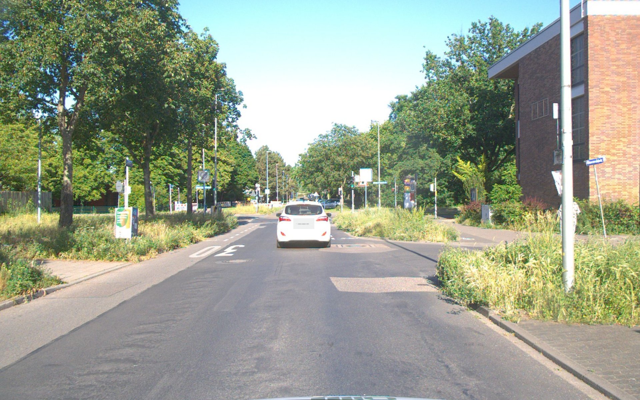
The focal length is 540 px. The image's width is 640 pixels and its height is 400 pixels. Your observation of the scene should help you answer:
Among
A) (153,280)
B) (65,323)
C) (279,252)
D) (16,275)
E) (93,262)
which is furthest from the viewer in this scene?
(279,252)

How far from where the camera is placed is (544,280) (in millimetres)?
6938

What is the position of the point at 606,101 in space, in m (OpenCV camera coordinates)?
(13.16, -4.24, 25.19)

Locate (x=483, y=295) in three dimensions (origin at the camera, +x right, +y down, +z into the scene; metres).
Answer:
(2.12, 1.26, 7.23)

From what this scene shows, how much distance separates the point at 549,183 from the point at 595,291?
24.5 metres

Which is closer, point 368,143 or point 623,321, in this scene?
point 623,321

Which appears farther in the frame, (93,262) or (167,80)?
(167,80)

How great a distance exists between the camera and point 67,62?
53.8 feet

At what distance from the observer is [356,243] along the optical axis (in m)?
19.3

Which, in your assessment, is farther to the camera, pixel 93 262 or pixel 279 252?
pixel 279 252

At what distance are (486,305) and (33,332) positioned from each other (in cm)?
577

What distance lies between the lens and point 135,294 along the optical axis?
355 inches

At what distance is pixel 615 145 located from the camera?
82.8 ft

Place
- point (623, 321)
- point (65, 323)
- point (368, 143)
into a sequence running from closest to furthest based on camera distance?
point (623, 321), point (65, 323), point (368, 143)

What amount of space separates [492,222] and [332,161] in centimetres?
4794

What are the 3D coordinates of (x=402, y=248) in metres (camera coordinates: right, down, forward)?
(2.42, 1.57, 16.94)

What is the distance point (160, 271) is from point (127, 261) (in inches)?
106

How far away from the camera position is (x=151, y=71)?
17.4 meters

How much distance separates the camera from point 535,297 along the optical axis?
6.98 meters

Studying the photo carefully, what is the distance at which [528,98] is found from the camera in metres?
32.0

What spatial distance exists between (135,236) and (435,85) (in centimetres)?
3743

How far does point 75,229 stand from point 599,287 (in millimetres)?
15708

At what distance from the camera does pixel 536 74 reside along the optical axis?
3080 centimetres
